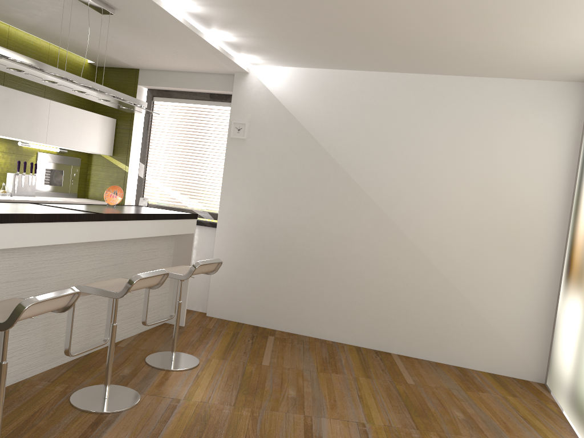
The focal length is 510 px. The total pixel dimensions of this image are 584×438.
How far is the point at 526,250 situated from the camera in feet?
15.3

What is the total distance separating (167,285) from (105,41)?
95.5 inches

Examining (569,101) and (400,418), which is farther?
(569,101)

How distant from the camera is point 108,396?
320 cm

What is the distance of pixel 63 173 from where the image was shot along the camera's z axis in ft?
18.6

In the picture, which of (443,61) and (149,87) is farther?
(149,87)

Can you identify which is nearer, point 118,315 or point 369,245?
point 118,315

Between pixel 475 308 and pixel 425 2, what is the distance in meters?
2.86

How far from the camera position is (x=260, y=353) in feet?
14.8

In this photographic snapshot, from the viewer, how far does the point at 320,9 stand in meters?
3.57

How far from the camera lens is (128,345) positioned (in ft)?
14.0

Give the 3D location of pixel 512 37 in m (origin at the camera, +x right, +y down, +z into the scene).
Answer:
(1.59, -1.31, 3.64)

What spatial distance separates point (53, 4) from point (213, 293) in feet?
10.2

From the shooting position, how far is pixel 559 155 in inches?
181

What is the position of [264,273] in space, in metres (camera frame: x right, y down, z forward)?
(-0.29, 0.58, 5.37)

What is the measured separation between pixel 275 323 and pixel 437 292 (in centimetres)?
170

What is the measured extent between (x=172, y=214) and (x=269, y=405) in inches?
76.3

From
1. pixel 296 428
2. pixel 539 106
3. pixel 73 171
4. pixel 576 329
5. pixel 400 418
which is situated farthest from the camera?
pixel 73 171

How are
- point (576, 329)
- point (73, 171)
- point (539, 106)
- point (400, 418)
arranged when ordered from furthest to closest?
point (73, 171) > point (539, 106) > point (576, 329) > point (400, 418)

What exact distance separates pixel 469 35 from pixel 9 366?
3879mm

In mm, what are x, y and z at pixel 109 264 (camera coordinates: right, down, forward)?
(-1471, 371, 4082)

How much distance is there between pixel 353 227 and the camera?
511 centimetres

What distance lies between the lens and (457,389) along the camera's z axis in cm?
419
